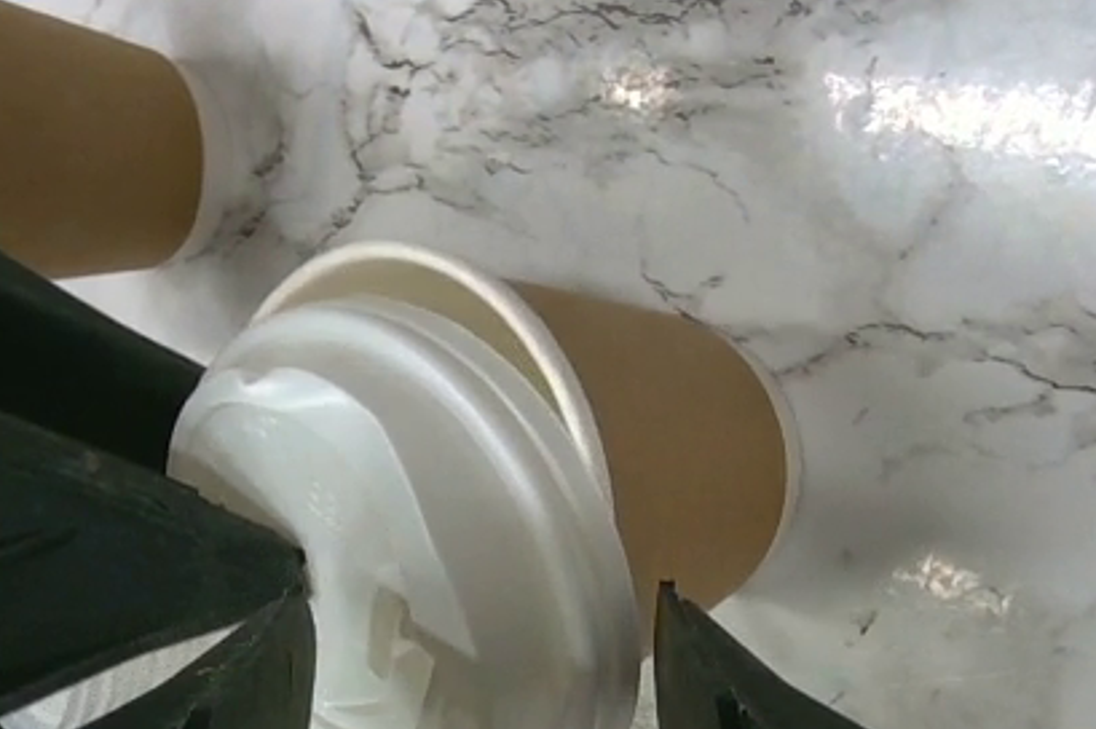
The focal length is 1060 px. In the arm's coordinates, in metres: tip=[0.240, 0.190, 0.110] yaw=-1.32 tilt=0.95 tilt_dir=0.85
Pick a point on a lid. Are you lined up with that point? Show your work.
Lid: at (352, 422)
Going straight down, the gripper lands at: (481, 619)
Offset right in the picture ≈ -0.011 m
Offset up in the picture ≈ 0.029 m
Picture right, in the arm's axes = (cos(yaw), sin(yaw)) = (cos(-1.32), sin(-1.32)) = (0.248, -0.969)
Picture up, in the arm's axes = (-sin(yaw), cos(yaw)) = (0.969, 0.248)
Move = offset right × picture right + offset up × picture up = -0.011 × (0.248, -0.969) + 0.029 × (0.969, 0.248) = (0.025, 0.018) m
New position = tip + move = (0.240, 0.190) + (0.025, 0.018) = (0.265, 0.208) m
Length of the move = √(0.025² + 0.018²) = 0.031 m
Lined up (within 0.02 m)? 0.031 ≥ 0.02, so no
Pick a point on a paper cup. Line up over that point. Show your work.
Paper cup: at (681, 427)
Going straight down, the gripper lands at: (481, 619)
Offset right in the picture ≈ 0.003 m
Offset up in the picture ≈ 0.024 m
Picture right, in the arm's axes = (cos(yaw), sin(yaw)) = (cos(-1.32), sin(-1.32)) = (0.248, -0.969)
Picture up, in the arm's axes = (-sin(yaw), cos(yaw)) = (0.969, 0.248)
Move = offset right × picture right + offset up × picture up = 0.003 × (0.248, -0.969) + 0.024 × (0.969, 0.248) = (0.024, 0.003) m
New position = tip + move = (0.240, 0.190) + (0.024, 0.003) = (0.264, 0.193) m
Length of the move = √(0.024² + 0.003²) = 0.024 m
Lined up already (within 0.02 m)? 0.024 ≥ 0.02, so no
